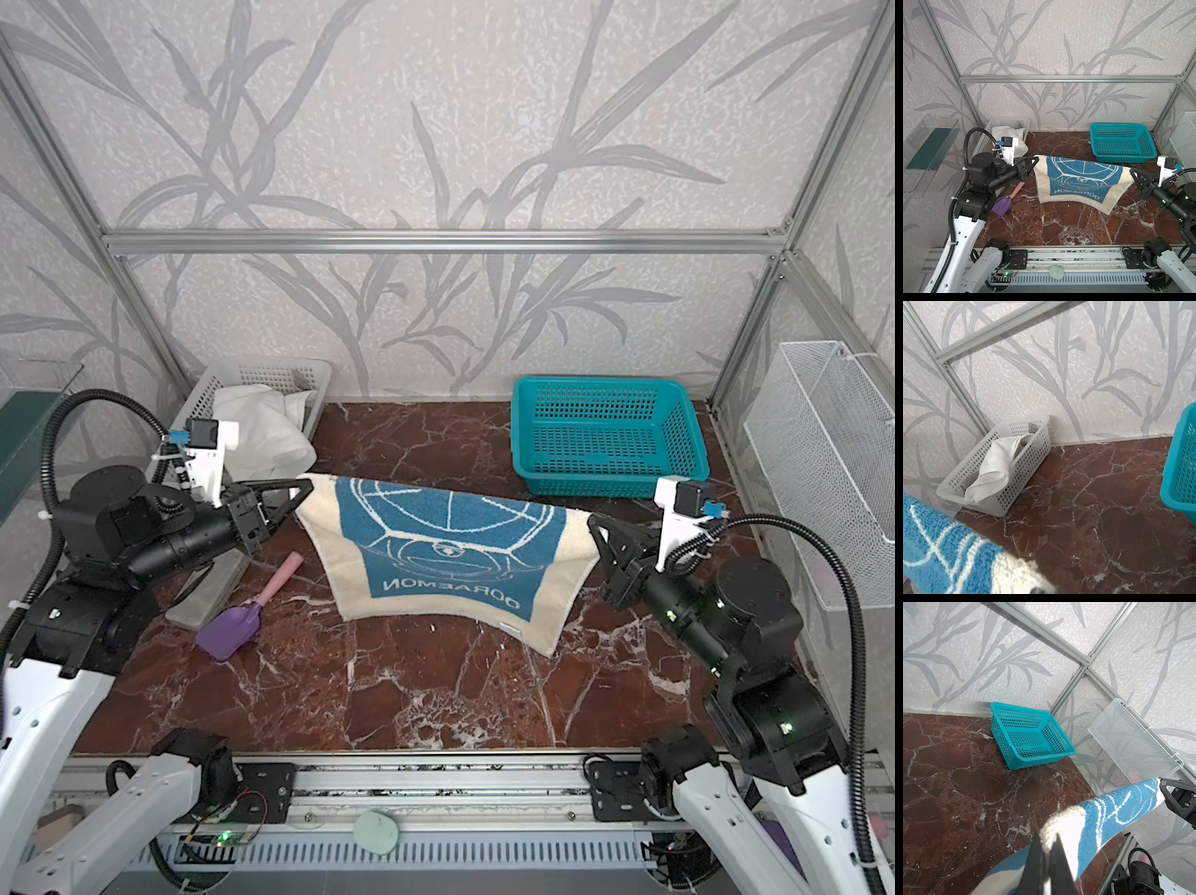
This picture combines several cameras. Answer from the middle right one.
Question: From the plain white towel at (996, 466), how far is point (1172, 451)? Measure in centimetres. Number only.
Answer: 39.6

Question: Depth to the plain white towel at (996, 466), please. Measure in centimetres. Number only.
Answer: 66.0

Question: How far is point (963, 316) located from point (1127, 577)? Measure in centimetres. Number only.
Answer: 75.7

